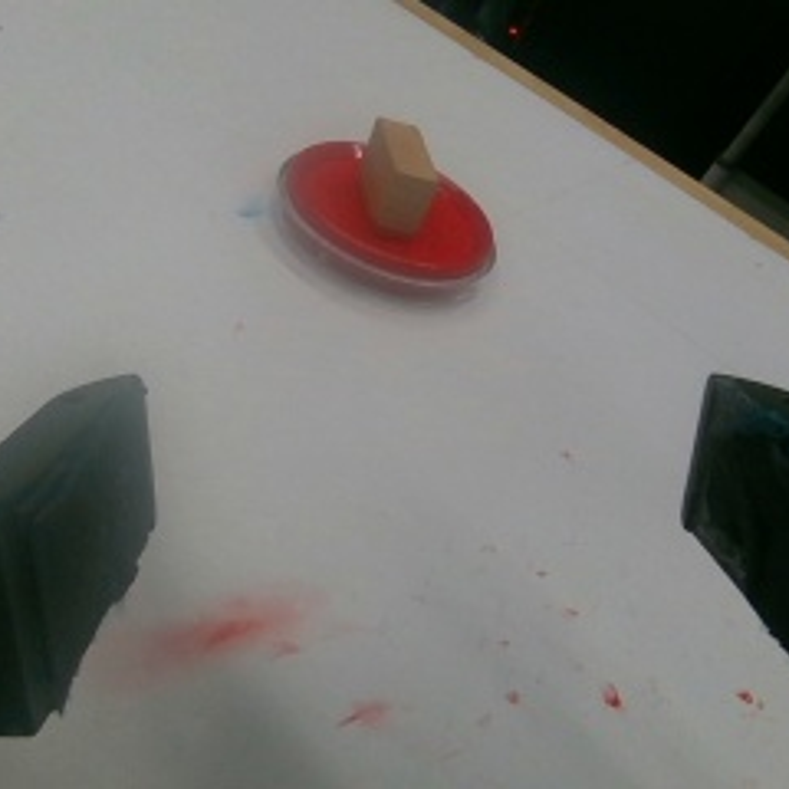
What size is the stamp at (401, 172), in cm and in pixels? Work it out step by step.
Real span: about 3.9 cm
Opposite edges: (401, 123), (401, 235)
Span in the image = 235 - 123 = 112 px
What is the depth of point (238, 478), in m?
0.165
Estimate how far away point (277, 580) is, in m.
0.150
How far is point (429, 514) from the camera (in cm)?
17.7
